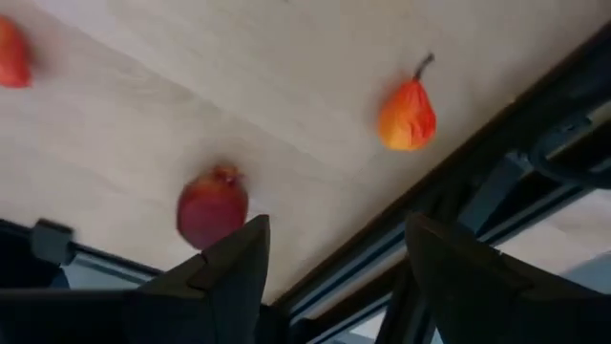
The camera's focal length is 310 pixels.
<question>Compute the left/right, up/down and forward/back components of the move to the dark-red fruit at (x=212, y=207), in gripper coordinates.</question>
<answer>left: 6.5 centimetres, down: 2.5 centimetres, forward: 6.3 centimetres</answer>
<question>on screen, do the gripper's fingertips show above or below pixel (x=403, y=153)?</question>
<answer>below</answer>
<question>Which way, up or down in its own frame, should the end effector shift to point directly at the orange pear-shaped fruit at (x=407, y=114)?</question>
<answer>up</answer>
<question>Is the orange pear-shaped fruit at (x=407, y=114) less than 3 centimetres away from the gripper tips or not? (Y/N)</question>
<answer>N</answer>
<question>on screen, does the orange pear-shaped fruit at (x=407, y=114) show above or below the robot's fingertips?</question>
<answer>above</answer>
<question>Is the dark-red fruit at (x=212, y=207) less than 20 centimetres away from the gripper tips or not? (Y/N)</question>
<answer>Y</answer>
